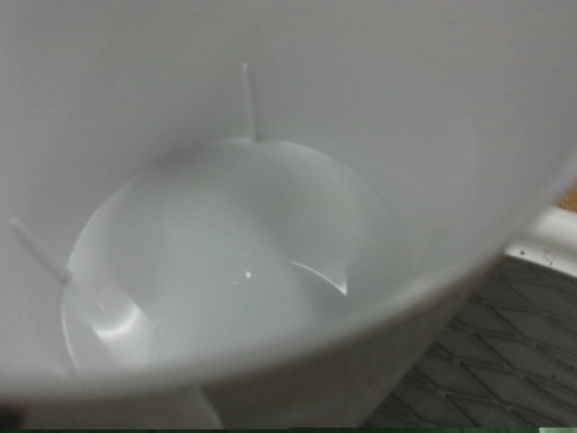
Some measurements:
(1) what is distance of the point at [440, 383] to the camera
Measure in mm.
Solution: approx. 151mm
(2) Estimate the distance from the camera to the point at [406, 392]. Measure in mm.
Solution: approx. 149mm
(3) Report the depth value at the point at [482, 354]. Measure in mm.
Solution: approx. 155mm
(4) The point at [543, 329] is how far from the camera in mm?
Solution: approx. 158mm
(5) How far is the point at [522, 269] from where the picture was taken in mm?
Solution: approx. 168mm
